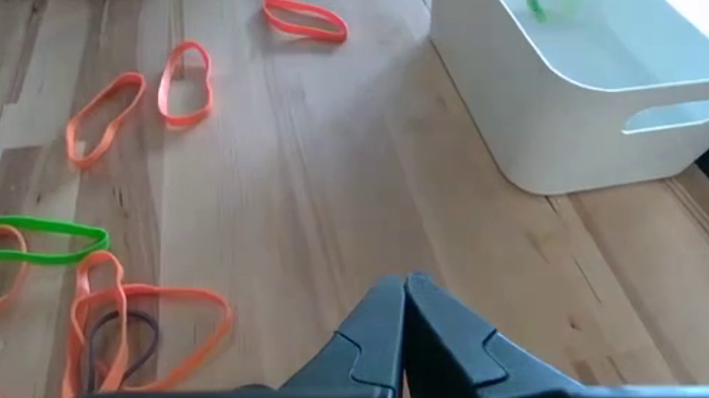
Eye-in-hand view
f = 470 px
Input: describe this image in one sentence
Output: A dark gripper points over a wood-grain surface with colourful rubber bands scattered on the left and a white bin at the upper right.
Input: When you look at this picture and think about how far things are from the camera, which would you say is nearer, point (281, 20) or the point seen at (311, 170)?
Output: The point seen at (311, 170).
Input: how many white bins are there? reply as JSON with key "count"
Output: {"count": 1}
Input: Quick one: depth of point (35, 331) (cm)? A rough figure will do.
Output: Approx. 20 cm.
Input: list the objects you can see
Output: Rubber bands in a few colours, a white bin, a wooden surface and dark gripper fingers.
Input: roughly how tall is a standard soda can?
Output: About 12 cm
